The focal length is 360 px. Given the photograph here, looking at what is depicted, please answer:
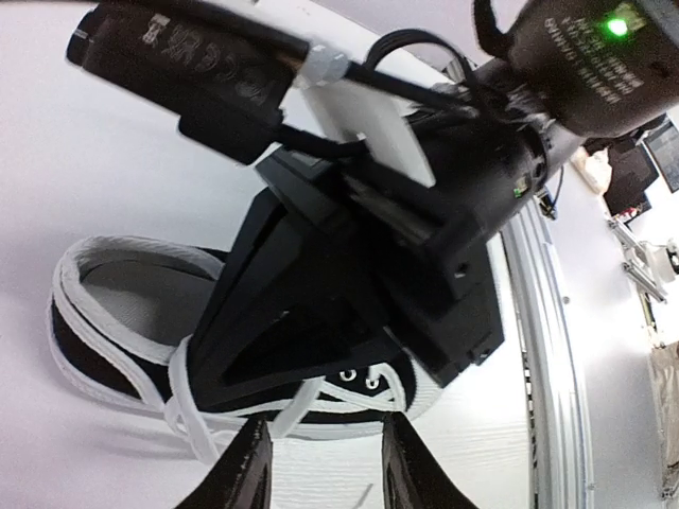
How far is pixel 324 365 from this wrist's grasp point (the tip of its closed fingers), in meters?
0.03

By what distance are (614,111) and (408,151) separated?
0.225 ft

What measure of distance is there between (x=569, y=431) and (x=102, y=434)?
42.6 cm

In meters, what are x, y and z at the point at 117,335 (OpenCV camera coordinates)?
(-0.075, 0.031, 0.110)

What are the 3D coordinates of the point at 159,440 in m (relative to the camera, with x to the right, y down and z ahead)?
(-0.090, 0.102, 0.159)

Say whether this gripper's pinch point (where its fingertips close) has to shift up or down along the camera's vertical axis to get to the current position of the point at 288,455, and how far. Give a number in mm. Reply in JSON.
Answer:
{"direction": "down", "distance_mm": 68}

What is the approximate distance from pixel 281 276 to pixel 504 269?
0.35 m

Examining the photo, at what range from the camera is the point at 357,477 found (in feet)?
0.65

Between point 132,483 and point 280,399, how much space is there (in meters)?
0.10

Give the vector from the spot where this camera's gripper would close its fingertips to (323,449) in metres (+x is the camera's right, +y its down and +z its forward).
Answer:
(-0.004, 0.070, 0.105)

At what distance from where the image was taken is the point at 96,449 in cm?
13.9

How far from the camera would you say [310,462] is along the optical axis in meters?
0.19

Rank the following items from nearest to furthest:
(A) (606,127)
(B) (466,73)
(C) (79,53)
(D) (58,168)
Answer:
(C) (79,53) < (A) (606,127) < (B) (466,73) < (D) (58,168)

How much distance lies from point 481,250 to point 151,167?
22.3 centimetres

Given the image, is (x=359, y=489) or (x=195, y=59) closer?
(x=195, y=59)

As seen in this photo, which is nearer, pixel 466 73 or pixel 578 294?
pixel 466 73

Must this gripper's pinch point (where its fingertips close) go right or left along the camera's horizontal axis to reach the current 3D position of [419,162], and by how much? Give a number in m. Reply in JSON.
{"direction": "right", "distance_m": 0.028}

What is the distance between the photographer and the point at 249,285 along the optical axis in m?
0.11

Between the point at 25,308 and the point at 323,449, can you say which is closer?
the point at 25,308

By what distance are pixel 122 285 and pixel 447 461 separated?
0.825 ft

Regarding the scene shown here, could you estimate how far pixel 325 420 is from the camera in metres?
0.17

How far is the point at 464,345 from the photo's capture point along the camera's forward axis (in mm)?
105

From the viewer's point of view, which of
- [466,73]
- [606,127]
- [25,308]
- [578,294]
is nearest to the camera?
[606,127]

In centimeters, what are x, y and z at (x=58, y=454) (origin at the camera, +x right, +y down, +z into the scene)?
(-13.8, 10.5, 12.7)

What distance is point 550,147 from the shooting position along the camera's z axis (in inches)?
4.63

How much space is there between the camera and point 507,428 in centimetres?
27.6

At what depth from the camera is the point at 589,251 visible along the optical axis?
550 millimetres
